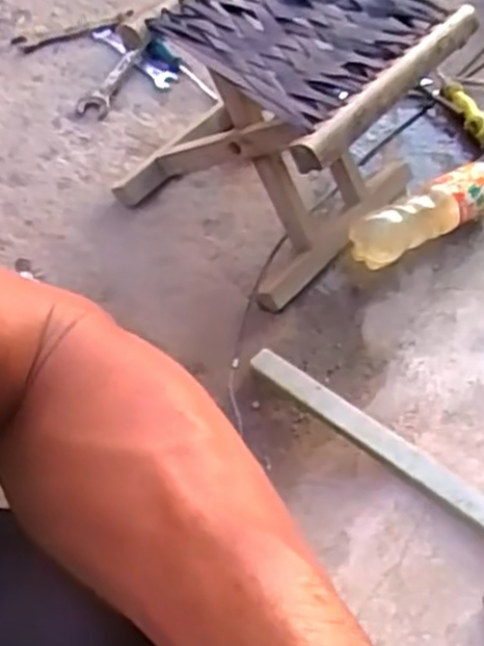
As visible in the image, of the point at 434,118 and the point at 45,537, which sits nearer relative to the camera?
the point at 45,537

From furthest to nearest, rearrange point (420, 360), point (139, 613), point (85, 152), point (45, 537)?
point (85, 152) > point (420, 360) > point (45, 537) > point (139, 613)

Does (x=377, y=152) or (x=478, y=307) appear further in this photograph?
(x=377, y=152)

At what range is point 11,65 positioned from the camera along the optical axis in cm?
103.7

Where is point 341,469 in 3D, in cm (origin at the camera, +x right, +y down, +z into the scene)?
(9.1, 13.6, 72.4)

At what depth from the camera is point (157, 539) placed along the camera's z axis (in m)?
0.257

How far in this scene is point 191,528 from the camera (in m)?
0.253

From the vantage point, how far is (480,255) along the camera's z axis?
91.0 centimetres

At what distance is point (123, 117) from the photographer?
0.997m

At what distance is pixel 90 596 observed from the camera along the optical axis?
11.33 inches

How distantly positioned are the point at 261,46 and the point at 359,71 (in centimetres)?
9.5

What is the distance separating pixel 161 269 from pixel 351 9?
0.346 m

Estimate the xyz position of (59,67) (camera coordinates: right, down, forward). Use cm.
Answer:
(-25.0, -35.1, 103.8)

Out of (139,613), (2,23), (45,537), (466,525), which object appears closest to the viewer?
(139,613)

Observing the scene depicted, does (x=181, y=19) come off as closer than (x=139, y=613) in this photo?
No

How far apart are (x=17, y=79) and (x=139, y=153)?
8.35 inches

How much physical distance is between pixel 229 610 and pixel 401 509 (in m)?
0.473

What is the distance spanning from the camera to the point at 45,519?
299 millimetres

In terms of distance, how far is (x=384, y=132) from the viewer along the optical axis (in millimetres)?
1031

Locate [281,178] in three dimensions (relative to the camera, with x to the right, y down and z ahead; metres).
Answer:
(0.043, -0.156, 0.836)

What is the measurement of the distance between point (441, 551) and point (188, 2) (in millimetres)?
552

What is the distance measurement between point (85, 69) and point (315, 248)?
1.424 ft

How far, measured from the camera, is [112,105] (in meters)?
0.996
